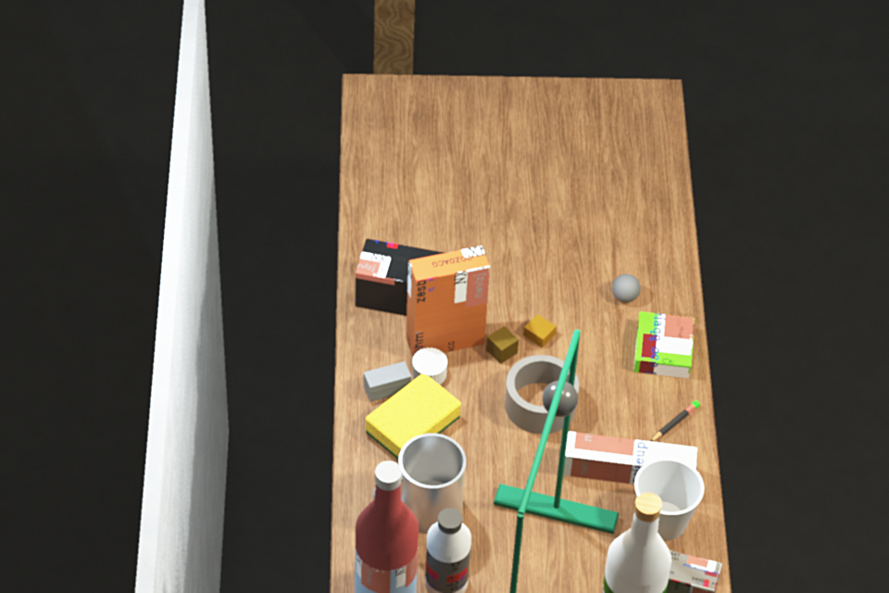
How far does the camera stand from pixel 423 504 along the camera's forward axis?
3146 millimetres

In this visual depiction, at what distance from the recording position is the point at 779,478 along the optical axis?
4398 mm

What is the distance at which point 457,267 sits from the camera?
3.263m

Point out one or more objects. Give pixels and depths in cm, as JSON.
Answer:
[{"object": "block", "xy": [386, 381], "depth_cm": 330.9}, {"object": "pencil", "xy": [676, 420], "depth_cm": 331.2}]

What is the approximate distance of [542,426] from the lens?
3.289 metres

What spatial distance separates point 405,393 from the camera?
329.6cm

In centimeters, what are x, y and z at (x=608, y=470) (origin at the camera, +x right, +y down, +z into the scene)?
(21.4, 22.6, 323.7)

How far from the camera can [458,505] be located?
318.0cm

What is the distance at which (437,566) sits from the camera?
3081 millimetres

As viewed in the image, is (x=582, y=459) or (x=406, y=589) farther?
(x=582, y=459)

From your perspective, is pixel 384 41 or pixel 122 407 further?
pixel 384 41

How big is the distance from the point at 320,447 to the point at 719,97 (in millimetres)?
1173

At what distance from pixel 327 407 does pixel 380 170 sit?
0.959 meters

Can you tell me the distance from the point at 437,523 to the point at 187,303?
53.1 centimetres

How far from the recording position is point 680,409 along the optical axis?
3336 millimetres

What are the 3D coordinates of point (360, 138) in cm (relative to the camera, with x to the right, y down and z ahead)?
(-12.2, -23.1, 363.2)

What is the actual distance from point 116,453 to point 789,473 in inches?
46.87
